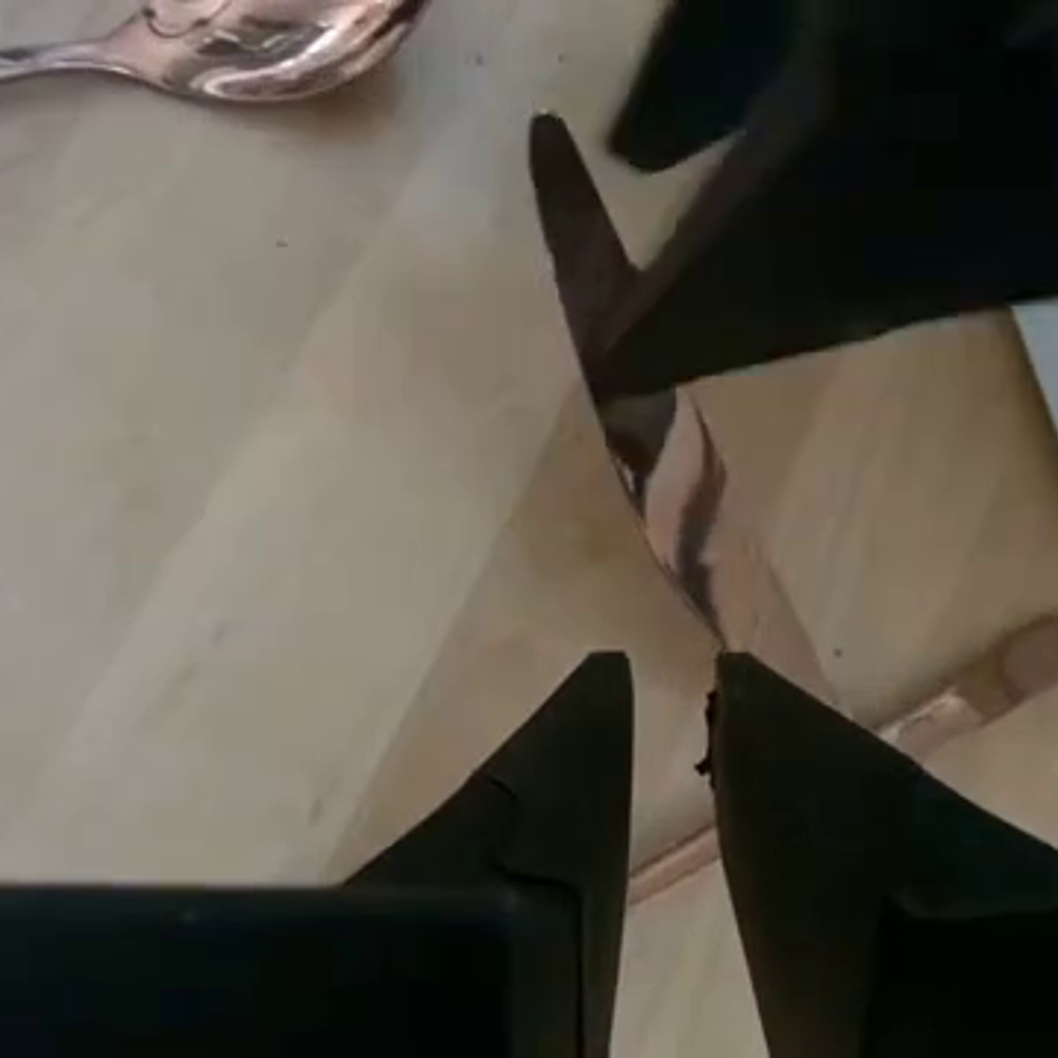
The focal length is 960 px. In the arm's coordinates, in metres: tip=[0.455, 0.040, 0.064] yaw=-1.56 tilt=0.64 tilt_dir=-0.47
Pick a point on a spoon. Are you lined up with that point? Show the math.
Spoon: at (213, 48)
Spot straight below the gripper: (529, 717)
Gap right in the picture ≈ -0.062 m
Gap up in the picture ≈ 0.118 m
Picture right, in the arm's axes = (cos(yaw), sin(yaw)) = (cos(-1.56), sin(-1.56)) = (0.011, -1.000)
Picture up, in the arm's axes = (-sin(yaw), cos(yaw)) = (1.000, 0.011)
Move = gap right × picture right + gap up × picture up = -0.062 × (0.011, -1.000) + 0.118 × (1.000, 0.011) = (0.117, 0.063) m
Goal = tip + move = (0.455, 0.040) + (0.117, 0.063) = (0.572, 0.103) m
Length of the move = √(0.117² + 0.063²) = 0.133 m
Lined up (within 0.02 m)? 0.133 ≥ 0.02, so no
